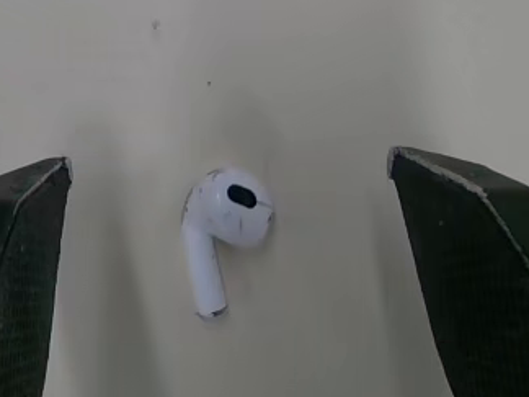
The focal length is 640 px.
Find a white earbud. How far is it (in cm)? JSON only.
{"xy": [229, 206], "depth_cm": 12.9}
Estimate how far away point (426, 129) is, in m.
0.131
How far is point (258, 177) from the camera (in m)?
0.130
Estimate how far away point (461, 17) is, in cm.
13.1
